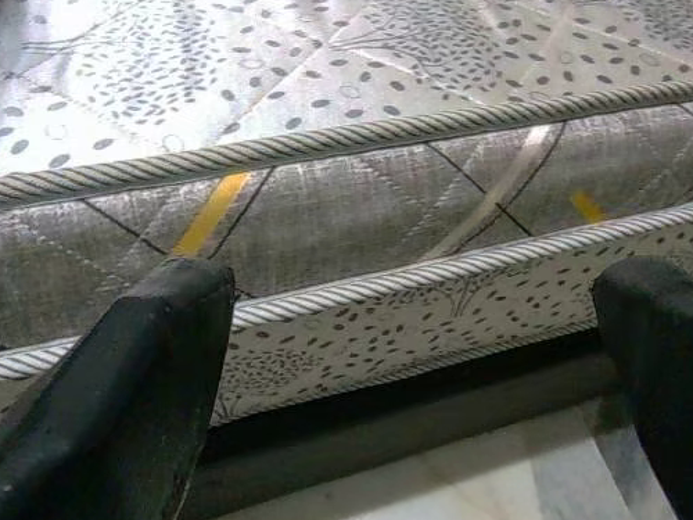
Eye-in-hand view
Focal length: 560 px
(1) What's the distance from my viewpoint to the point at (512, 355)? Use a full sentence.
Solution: The point at (512, 355) has a depth from the camera of 41.2 cm.
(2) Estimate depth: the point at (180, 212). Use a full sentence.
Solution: Seen from the camera, the point at (180, 212) lies at a depth of 22.2 cm.
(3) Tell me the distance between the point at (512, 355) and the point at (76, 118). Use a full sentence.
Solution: The real-world distance between the point at (512, 355) and the point at (76, 118) is approximately 32.0 cm.
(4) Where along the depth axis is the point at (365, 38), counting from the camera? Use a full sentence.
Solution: The z-distance from the camera to the point at (365, 38) is 27.5 cm.
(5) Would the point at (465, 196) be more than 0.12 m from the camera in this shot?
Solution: Yes.
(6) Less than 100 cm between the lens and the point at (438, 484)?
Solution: Yes.
